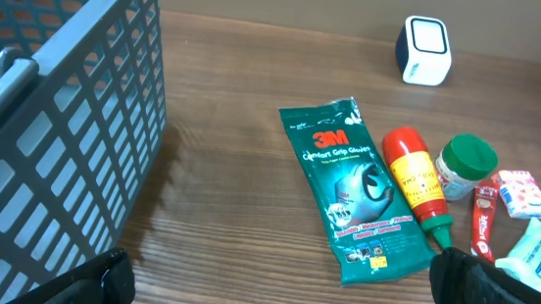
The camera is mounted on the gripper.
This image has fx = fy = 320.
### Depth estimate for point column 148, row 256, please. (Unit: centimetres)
approx. 37.8 centimetres

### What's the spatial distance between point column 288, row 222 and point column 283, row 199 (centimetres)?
approx. 3.4 centimetres

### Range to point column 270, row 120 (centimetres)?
approx. 53.3 centimetres

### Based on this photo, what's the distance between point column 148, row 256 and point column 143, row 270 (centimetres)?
approx. 1.6 centimetres

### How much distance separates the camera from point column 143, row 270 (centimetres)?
approx. 36.8 centimetres

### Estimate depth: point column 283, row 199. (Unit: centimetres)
approx. 44.1 centimetres

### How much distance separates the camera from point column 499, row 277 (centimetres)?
approx. 7.0 centimetres

